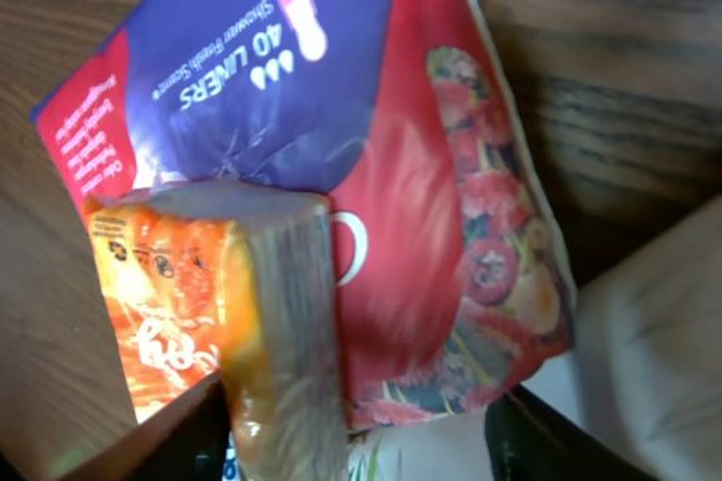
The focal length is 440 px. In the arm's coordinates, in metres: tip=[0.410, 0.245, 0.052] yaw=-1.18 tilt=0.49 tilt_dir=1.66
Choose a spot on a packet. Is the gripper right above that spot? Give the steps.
Packet: at (214, 247)
Where the gripper would land: (356, 397)
Gap right in the image ≈ -0.018 m
Gap up in the image ≈ 0.038 m
Image right, in the arm's axes = (cos(yaw), sin(yaw)) = (cos(-1.18), sin(-1.18)) = (0.381, -0.925)
Image up, in the arm's axes = (-sin(yaw), cos(yaw)) = (0.925, 0.381)
Move = gap right * image right + gap up * image up = -0.018 * (0.381, -0.925) + 0.038 * (0.925, 0.381) = (0.028, 0.031) m
Target = tip + move = (0.410, 0.245) + (0.028, 0.031) = (0.438, 0.276) m
Distance to move = sqrt(0.028^2 + 0.031^2) = 0.042 m
Lined up (within 0.02 m)? 0.042 >= 0.02, so no
